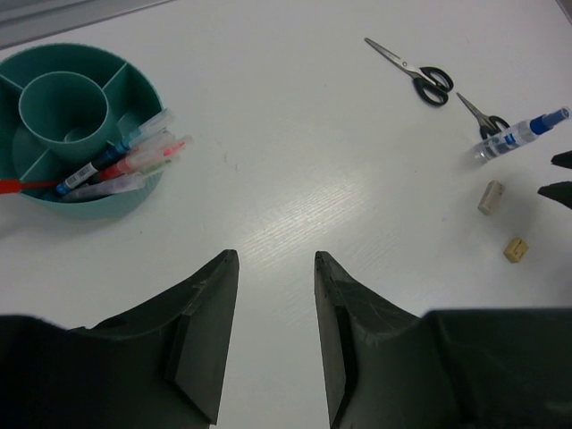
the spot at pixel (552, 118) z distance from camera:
0.43 m
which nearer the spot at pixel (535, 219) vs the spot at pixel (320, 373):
the spot at pixel (320, 373)
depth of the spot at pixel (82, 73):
0.33 m
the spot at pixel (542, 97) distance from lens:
0.60 m
